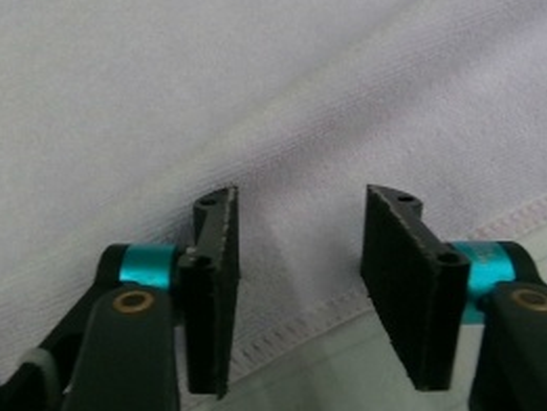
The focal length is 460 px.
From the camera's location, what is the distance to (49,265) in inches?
5.59

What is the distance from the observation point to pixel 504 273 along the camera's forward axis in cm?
8.2

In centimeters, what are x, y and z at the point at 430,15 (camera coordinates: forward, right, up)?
(15.9, 5.4, 6.5)

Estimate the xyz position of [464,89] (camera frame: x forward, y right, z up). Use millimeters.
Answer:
(164, 67, 41)

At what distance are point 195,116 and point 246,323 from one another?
0.082 meters

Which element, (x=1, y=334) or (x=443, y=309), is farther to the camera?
(x=1, y=334)

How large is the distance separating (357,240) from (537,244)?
0.056m

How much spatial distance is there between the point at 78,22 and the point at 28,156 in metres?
0.067

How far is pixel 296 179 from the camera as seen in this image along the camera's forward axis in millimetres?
159

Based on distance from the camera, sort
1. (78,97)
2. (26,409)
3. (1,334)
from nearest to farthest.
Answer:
(26,409) < (1,334) < (78,97)

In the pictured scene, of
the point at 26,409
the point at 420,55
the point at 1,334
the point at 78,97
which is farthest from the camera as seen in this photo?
the point at 78,97

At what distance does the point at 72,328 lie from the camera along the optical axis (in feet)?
0.238

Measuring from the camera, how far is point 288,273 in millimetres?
152

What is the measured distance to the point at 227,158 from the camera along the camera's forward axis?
15.0cm

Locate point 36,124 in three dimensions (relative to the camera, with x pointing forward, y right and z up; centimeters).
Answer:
(18.0, -9.6, 3.3)

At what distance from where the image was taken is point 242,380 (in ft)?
0.462

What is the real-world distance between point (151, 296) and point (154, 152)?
4.28 inches

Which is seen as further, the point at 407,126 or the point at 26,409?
the point at 407,126

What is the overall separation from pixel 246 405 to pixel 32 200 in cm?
10.8

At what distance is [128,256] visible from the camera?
0.085 metres

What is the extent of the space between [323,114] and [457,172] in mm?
50

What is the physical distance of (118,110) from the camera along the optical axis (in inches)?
7.07
